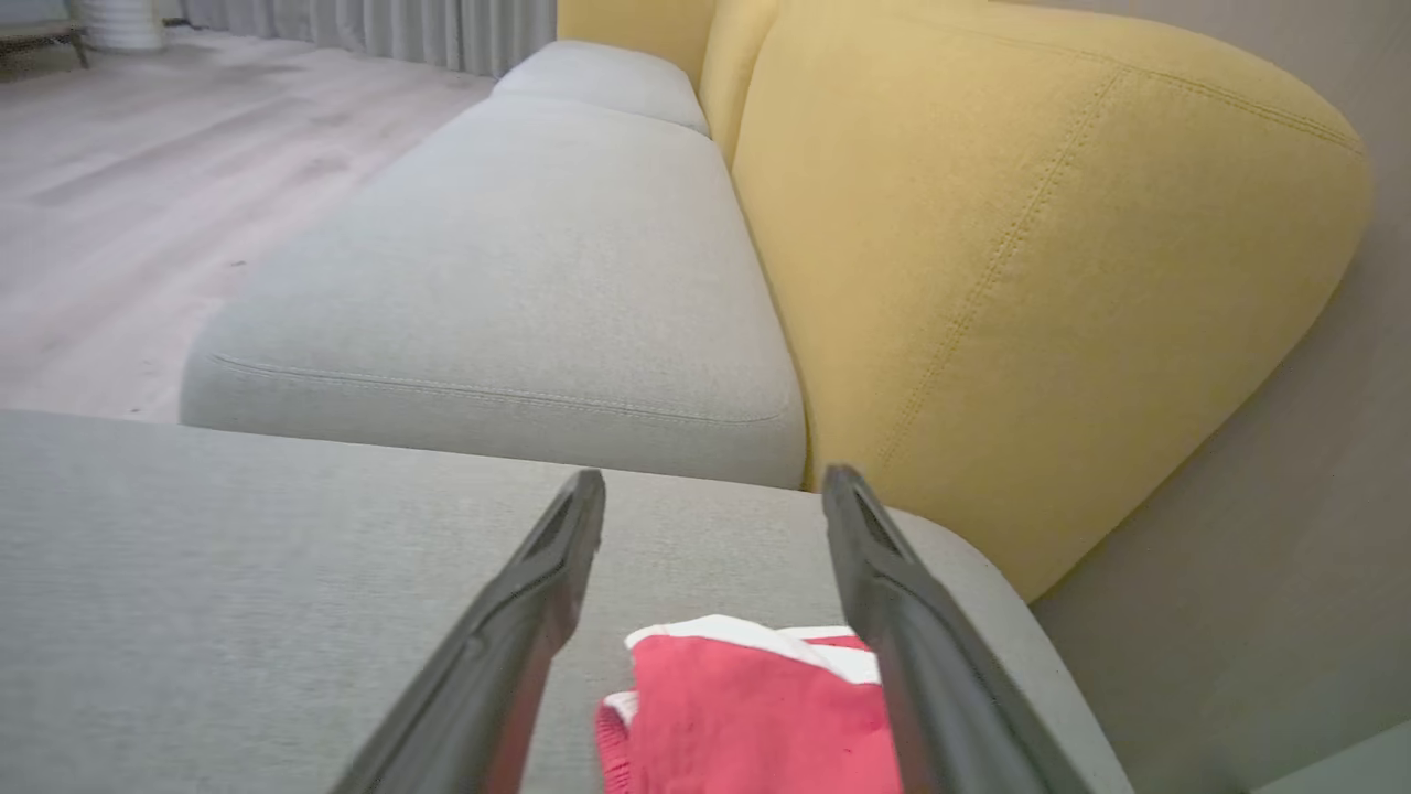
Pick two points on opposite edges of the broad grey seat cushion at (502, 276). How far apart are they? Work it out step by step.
Physical span ~ 51.9 cm
Edges: (274, 253), (771, 304)
Span in pixels = sqrt((771 - 274)**2 + (304 - 253)**2) = 500 px
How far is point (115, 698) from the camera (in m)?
0.19
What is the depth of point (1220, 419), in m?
0.44
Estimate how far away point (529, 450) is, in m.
0.46
